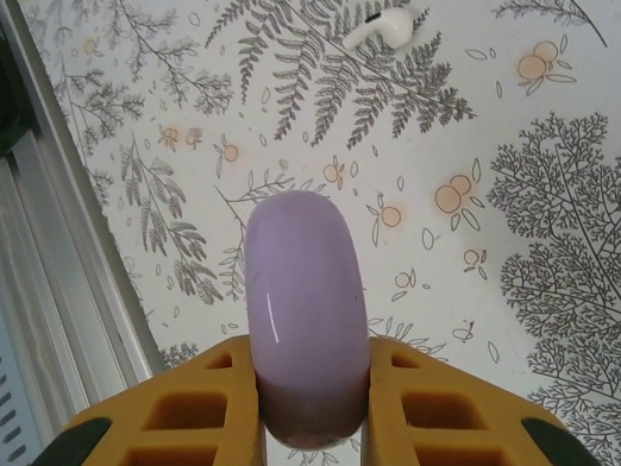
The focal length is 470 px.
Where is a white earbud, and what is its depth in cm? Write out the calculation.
Pixel: (382, 27)
Edge pixels: (356, 28), (413, 28)
Size in the image = 413 - 356 = 57 px
Physical size ~ 2.4 cm
Depth = focal length * physical size / size in the image = 470 * 2.4 / 57 = 19.8 cm
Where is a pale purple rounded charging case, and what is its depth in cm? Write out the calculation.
Pixel: (301, 321)
Edge pixels: (292, 190), (321, 447)
Size in the image = sqrt((321 - 292)**2 + (447 - 190)**2) = 259 px
Physical size ~ 4.4 cm
Depth = focal length * physical size / size in the image = 470 * 4.4 / 259 = 8.0 cm
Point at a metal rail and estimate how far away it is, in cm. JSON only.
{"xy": [1, 268], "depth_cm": 30.3}
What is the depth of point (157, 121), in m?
0.261
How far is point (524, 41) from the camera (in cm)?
18.3
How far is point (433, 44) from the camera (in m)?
0.199
